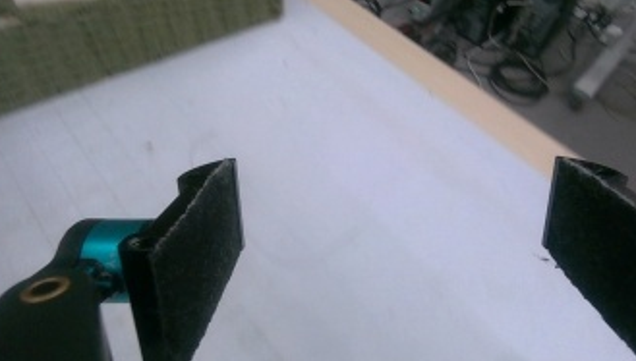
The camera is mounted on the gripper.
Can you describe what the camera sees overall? Two dark gripper fingers are spread open above a pale, mostly empty surface with a light wood-coloured edge. A green textured object sits at the upper left, and dark equipment and tangled cables lie on the floor beyond the edge.
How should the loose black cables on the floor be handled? Lift them gently and untangle them slowly, without yanking, since they may be connected to equipment.
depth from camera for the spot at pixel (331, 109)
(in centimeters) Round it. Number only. 39
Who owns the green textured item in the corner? The photo can't tell me that.
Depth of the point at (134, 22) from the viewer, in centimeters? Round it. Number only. 37
